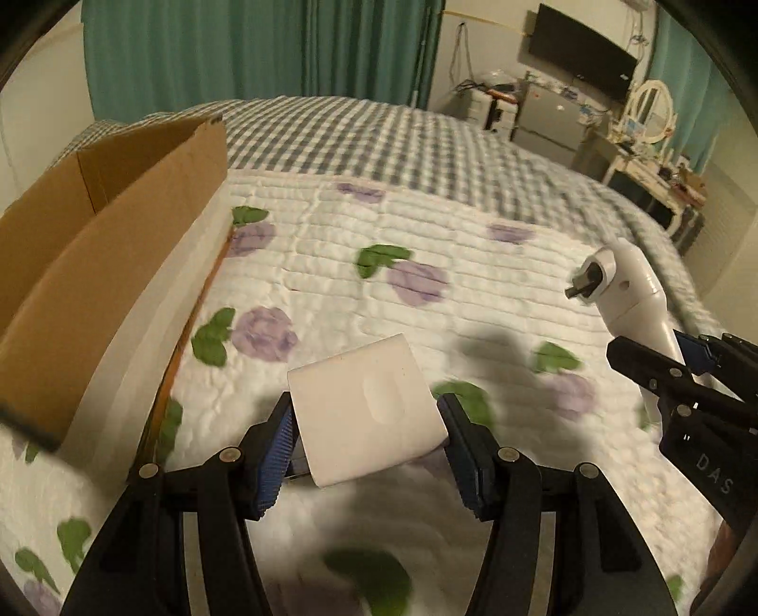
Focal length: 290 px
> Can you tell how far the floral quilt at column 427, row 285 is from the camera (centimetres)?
20.3cm
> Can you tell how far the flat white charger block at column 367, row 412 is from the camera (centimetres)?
9.7cm
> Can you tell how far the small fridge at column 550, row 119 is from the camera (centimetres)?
103.7cm
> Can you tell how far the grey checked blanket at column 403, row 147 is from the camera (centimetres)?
27.4cm
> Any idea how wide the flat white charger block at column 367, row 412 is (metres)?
0.048m
